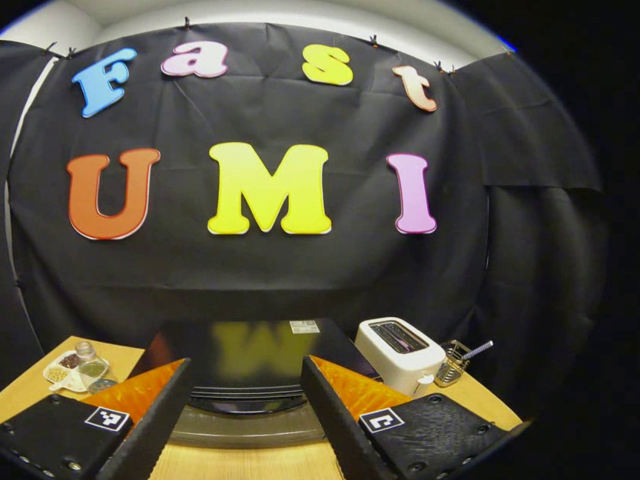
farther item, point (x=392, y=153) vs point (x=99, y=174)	point (x=392, y=153)
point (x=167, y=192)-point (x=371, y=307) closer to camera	point (x=167, y=192)
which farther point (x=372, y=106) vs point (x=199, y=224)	point (x=372, y=106)
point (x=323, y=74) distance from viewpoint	26.9 in
